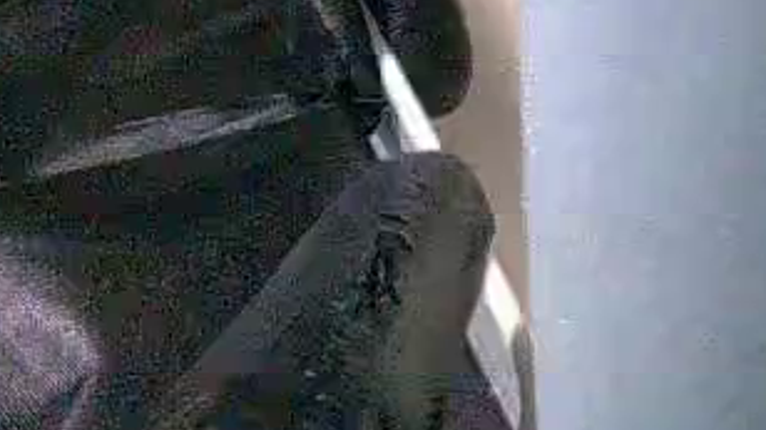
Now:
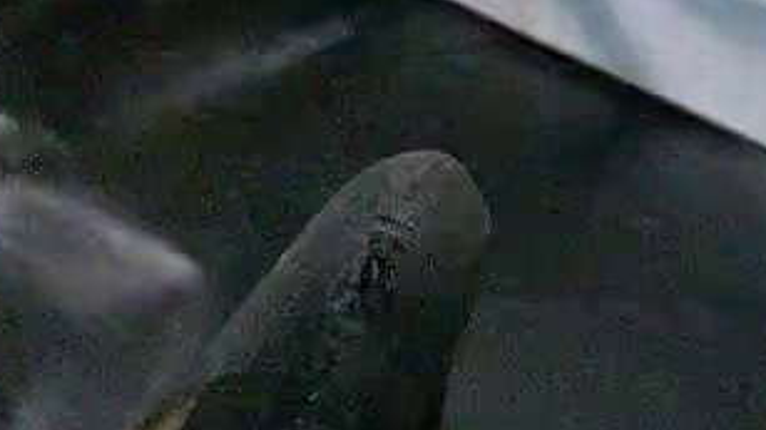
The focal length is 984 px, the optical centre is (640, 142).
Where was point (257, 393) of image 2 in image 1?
on the gripper
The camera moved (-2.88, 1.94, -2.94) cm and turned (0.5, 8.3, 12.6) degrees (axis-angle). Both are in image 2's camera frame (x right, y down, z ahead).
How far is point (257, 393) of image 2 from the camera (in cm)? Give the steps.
Match in image 1: it moves with the camera, so can't triangulate
Depth by eye ≈ 7.2 cm
